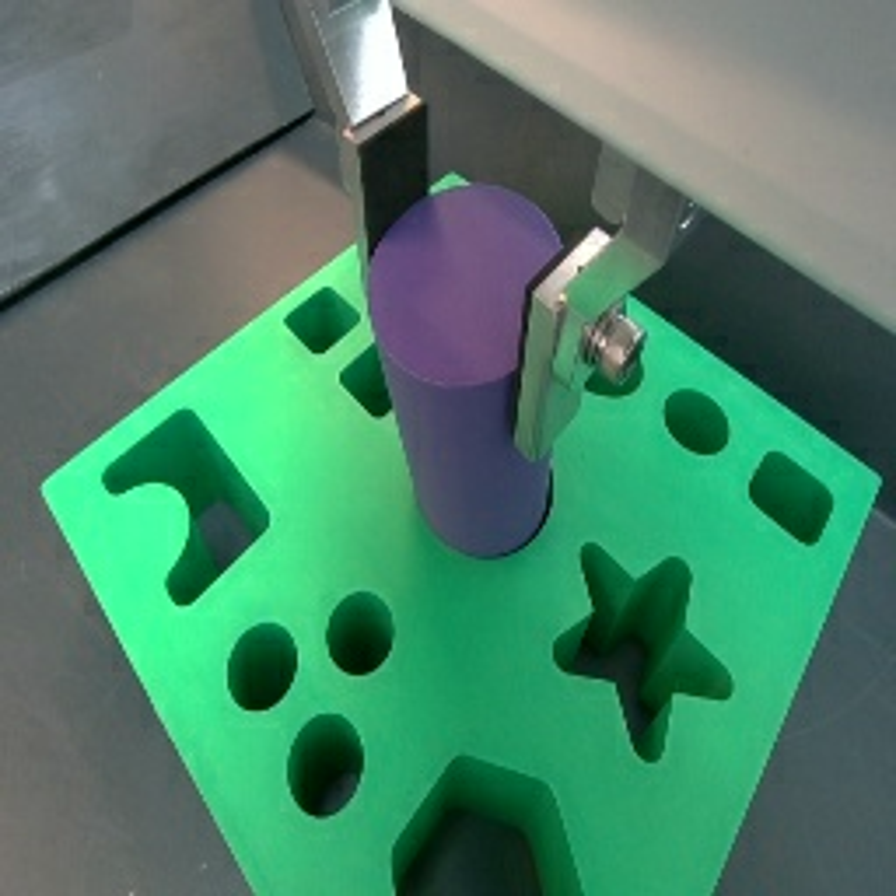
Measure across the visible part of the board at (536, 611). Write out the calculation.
True size ~ 25.6 cm
Edges: (60, 530), (805, 658)
Apparent size = sqrt((805 - 60)**2 + (658 - 530)**2) = 756 px
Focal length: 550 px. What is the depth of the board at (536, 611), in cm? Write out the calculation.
Depth = focal length * true size / apparent size = 550 * 25.6 / 756 = 18.6 cm
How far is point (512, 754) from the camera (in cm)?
16.0
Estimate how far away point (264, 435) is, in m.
0.215
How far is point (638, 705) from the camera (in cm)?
21.5
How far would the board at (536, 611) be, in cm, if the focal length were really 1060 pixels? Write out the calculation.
Depth = focal length * true size / apparent size = 1060 * 25.6 / 756 = 35.9 cm
